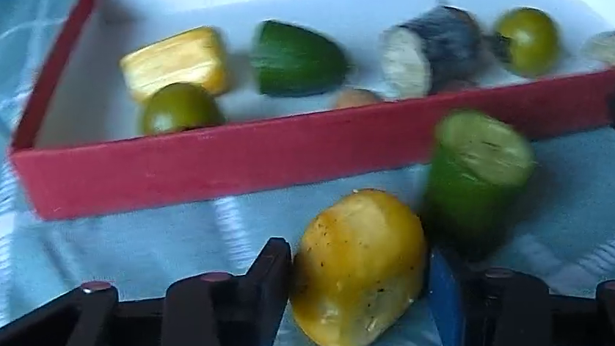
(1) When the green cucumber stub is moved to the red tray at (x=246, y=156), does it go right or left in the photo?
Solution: left
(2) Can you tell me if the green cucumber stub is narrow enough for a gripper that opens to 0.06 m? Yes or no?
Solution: yes
